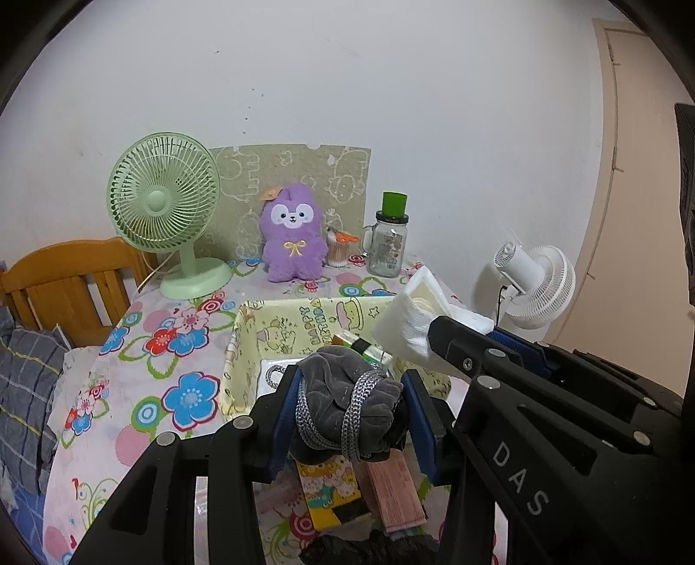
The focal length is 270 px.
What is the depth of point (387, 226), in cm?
54.3
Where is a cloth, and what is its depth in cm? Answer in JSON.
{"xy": [402, 328], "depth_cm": 13.2}
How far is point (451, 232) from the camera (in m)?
0.74
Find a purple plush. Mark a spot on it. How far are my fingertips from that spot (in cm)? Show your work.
Where the fingertips would meet: pixel (349, 373), depth: about 13.1 cm
Purple plush: pixel (295, 250), depth: about 52.2 cm
Ahead = object depth - fingertip depth = 52.2 - 13.1 = 39.1 cm
Right of the fingertips: about -11.0 cm
Down from the fingertips: about -14.2 cm
Straight-line distance = sqrt(ahead^2 + right^2 + down^2) = sqrt(39.1^2 + (-11.0)^2 + (-14.2)^2) = 43.0 cm
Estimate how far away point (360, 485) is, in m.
0.22
